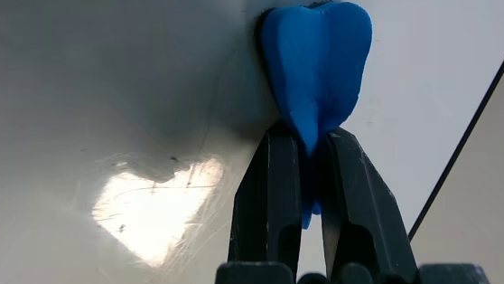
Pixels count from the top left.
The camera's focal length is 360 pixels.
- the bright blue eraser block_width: 1in
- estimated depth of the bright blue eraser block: 4in
